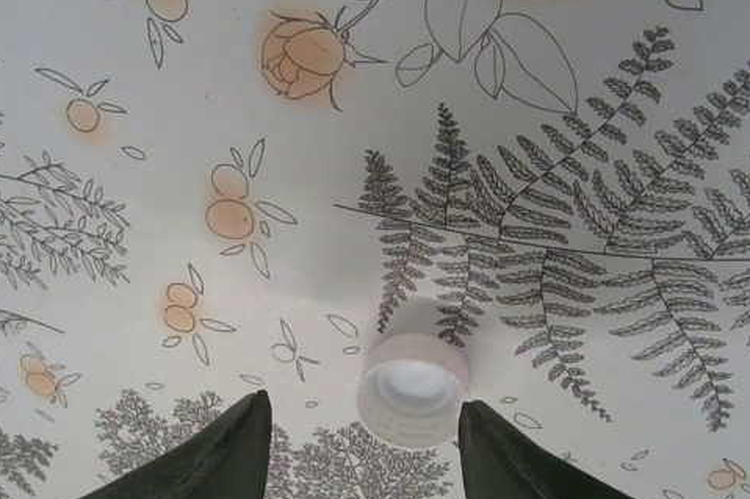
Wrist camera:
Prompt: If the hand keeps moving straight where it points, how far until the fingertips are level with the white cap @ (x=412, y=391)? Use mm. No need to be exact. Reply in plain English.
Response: About 19 mm.

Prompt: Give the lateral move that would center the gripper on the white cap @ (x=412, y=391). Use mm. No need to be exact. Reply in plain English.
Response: Estimate: 13 mm to the right.

